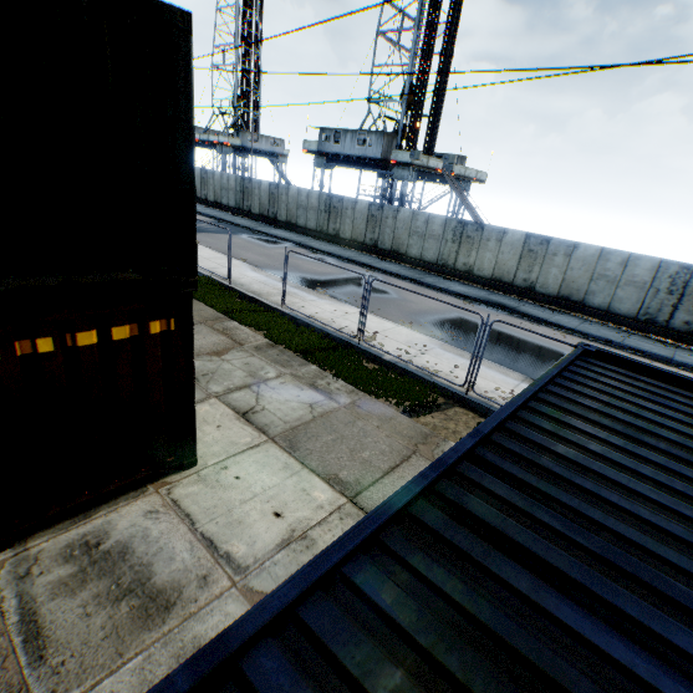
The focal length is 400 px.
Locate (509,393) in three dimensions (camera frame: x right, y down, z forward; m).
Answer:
(4.36, 1.27, 10.47)

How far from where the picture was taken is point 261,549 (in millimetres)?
5325

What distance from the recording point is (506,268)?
2202cm

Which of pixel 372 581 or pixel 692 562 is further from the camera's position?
pixel 692 562

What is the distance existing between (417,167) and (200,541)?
102ft

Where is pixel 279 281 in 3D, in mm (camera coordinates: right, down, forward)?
(-3001, -2896, 18081)

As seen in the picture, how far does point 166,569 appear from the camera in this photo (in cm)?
491

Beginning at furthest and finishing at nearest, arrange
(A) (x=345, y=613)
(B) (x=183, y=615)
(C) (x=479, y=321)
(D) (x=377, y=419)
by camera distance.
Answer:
(C) (x=479, y=321) → (D) (x=377, y=419) → (B) (x=183, y=615) → (A) (x=345, y=613)

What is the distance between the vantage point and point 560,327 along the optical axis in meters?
17.9

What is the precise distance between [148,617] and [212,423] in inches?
147

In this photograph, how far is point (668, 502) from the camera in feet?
9.05

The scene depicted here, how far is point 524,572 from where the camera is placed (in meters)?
2.07

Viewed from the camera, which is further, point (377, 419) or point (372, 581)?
point (377, 419)

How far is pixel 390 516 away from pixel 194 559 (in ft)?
13.1

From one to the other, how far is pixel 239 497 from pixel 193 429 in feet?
4.19

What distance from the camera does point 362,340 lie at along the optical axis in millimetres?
12273

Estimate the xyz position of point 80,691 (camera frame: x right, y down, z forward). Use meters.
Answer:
(-2.48, 3.21, 3.72)

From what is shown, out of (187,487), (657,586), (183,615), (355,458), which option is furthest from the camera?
(355,458)

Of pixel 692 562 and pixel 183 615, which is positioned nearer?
pixel 692 562

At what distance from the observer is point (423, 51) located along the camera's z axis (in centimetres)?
3176

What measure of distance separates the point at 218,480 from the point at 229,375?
3.62 m

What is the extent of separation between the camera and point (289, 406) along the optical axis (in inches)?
342

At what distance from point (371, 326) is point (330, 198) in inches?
738
